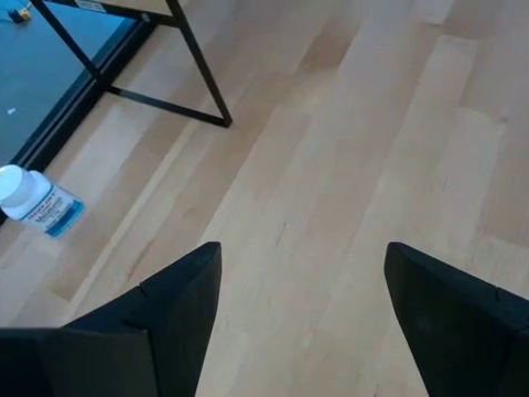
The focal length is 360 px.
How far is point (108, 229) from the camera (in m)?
0.390
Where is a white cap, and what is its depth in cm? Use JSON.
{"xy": [10, 181], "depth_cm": 33.7}
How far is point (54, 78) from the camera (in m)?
1.894
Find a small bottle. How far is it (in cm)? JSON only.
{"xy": [30, 199], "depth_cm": 34.8}
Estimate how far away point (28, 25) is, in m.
2.187
